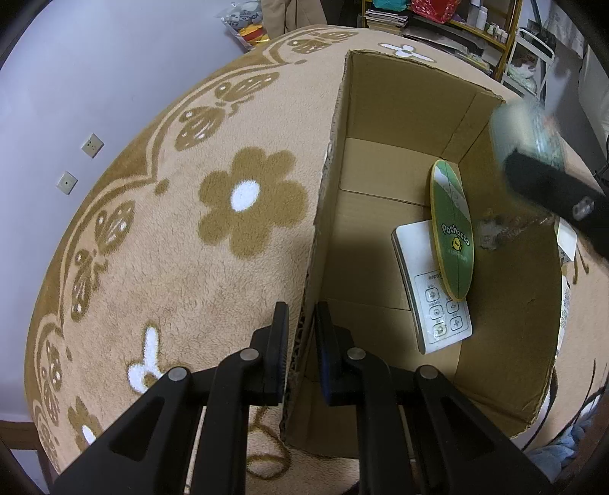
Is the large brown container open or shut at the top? Open
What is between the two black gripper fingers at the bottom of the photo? The cardboard box's side wall
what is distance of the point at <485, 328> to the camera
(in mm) 133 millimetres.
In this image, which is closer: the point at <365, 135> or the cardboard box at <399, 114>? The cardboard box at <399, 114>.
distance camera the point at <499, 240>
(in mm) 134 millimetres.
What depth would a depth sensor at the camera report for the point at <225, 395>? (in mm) 56 millimetres.
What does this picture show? A black gripper is at the edge of a cardboard box containing a white item and a green oval item, with a tan flower-patterned blanket beneath and cluttered shelves behind.
